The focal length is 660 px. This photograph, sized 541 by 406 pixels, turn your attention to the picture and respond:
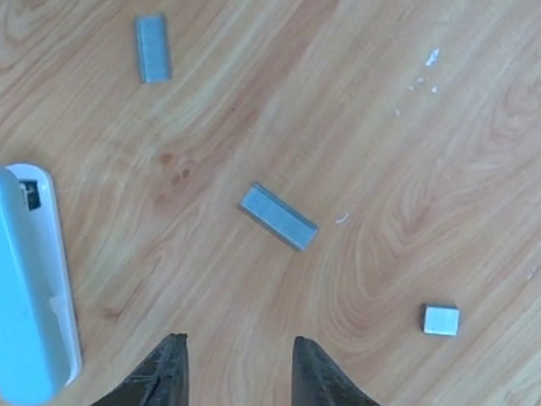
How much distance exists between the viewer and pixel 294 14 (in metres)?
0.299

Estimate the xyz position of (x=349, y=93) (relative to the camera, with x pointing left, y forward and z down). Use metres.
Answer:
(-0.034, 0.297, -0.048)

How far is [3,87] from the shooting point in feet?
1.014

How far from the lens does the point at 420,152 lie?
29.5 cm

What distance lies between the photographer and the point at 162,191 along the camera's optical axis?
0.998 ft

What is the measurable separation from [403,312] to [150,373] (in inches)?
7.94

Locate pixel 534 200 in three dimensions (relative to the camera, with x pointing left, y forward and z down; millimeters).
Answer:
(-115, 292, 0)

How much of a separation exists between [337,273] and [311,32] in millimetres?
107

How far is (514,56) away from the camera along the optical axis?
0.292 meters

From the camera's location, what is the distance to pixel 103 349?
30.7 cm

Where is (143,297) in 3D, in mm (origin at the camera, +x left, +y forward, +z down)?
(61, 305, 45)

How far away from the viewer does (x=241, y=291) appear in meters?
0.302

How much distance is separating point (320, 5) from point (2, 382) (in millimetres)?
215

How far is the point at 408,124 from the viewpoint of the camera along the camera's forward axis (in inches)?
11.64

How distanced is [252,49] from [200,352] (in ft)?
0.461

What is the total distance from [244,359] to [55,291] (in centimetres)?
9.4

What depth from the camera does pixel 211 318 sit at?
0.303 meters

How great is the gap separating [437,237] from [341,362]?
0.072 metres
